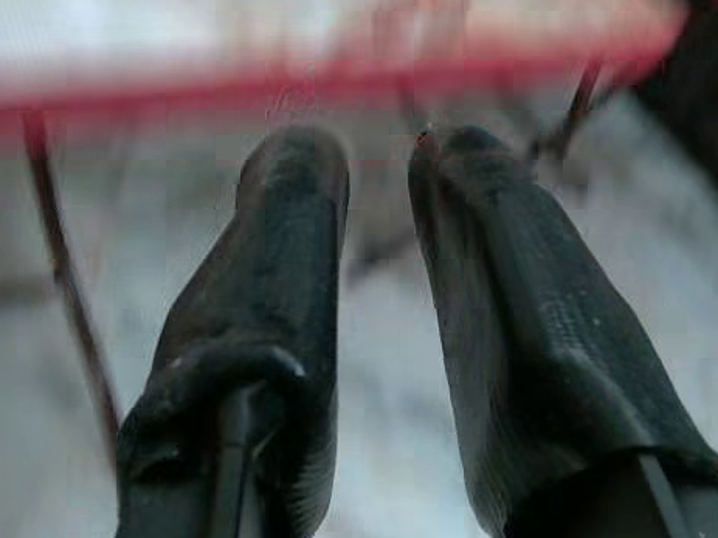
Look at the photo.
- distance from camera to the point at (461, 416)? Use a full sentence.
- The point at (461, 416) lies at roughly 80 mm from the camera.
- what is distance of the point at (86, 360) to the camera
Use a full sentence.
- The camera depth at the point at (86, 360) is 837 mm.
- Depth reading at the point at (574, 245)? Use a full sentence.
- In this image, the depth of the point at (574, 245) is roughly 71 mm.
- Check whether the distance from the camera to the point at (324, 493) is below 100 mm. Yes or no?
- Yes
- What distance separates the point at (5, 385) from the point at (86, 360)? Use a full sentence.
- The straight-line distance between the point at (5, 385) and the point at (86, 360) is 104 mm.
